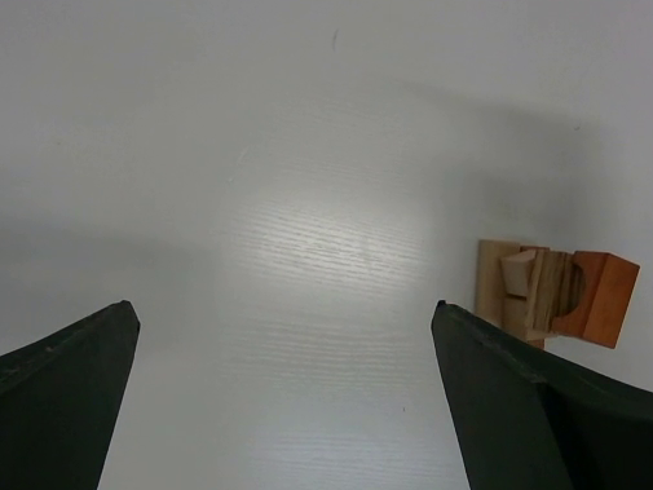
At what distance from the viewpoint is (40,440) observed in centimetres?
9.3

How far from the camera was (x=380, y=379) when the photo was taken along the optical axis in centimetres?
40.7

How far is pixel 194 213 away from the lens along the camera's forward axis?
359 mm

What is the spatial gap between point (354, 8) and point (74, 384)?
363 mm

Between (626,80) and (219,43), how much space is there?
367 millimetres

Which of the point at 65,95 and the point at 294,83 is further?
the point at 294,83

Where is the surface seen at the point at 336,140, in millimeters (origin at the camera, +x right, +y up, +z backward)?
(8, 80, -390)

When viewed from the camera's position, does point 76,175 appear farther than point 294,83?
No

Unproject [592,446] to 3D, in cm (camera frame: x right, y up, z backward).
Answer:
(3.5, -2.7, -6.8)

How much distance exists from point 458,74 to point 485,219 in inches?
4.78

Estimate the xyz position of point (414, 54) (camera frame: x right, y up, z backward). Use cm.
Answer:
(7.0, 15.1, -40.7)

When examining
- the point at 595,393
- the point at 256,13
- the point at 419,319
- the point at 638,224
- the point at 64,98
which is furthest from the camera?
the point at 638,224

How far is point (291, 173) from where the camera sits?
38.0 cm

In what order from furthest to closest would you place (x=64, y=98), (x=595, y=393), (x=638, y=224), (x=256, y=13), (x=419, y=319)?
(x=638, y=224) > (x=419, y=319) > (x=256, y=13) > (x=64, y=98) > (x=595, y=393)

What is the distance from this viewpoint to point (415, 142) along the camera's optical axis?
41.0 centimetres

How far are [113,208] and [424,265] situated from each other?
242mm

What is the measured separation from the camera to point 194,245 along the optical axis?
1.181 ft

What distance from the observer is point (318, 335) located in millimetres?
391

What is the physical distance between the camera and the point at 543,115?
44.5cm

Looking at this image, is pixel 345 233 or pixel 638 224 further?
pixel 638 224

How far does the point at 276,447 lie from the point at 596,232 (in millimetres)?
339

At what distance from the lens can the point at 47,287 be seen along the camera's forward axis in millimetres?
332

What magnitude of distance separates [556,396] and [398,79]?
0.360 metres
